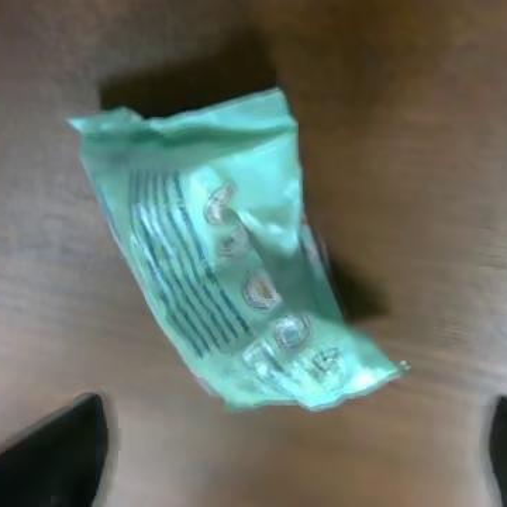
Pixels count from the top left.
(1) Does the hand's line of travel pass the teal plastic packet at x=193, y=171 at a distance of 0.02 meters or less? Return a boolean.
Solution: False
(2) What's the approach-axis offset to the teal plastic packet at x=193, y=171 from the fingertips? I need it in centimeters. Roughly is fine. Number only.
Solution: 4
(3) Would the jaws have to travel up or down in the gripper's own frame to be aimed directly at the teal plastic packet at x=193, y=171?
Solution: up
